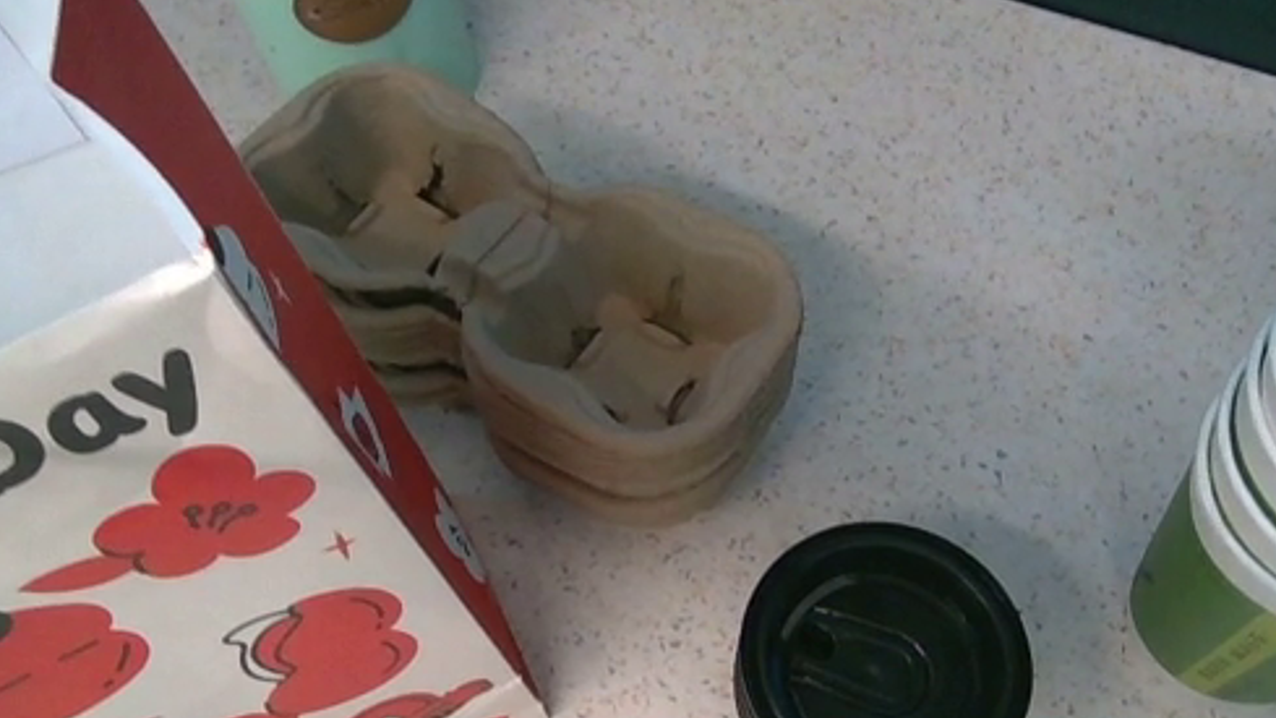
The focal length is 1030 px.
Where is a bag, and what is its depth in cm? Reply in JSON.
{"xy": [97, 578], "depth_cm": 19.6}
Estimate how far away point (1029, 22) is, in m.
0.519
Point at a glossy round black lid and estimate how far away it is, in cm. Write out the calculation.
Location: (885, 667)
Endpoints: (737, 669), (1029, 669)
Size in pixels = 1029 − 737 = 292 px
Real size ≈ 9.0 cm
Distance from the camera = focal length × real size ÷ size in pixels = 1030 × 9.0 ÷ 292 = 31.7 cm
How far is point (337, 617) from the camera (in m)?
0.247
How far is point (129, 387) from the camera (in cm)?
16.0
